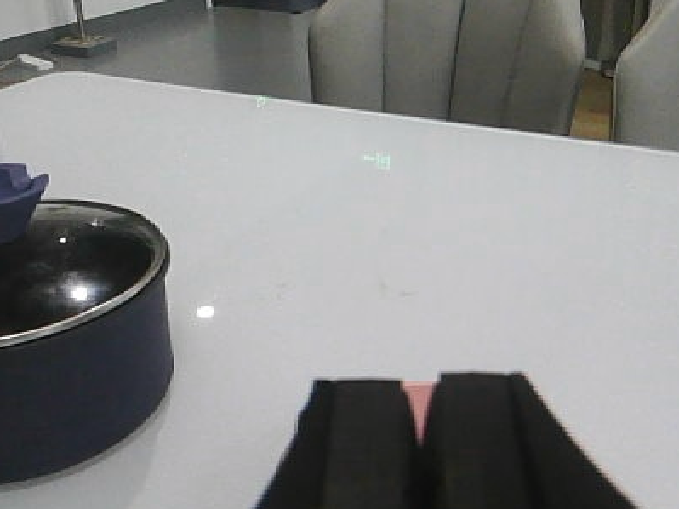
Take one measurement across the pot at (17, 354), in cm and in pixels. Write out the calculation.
True size ≈ 16.6 cm
Edges: (16, 165), (16, 480)
Size in the image = 480 - 165 = 315 px
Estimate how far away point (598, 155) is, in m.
0.885
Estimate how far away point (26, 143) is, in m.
0.904
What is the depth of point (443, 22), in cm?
146.6
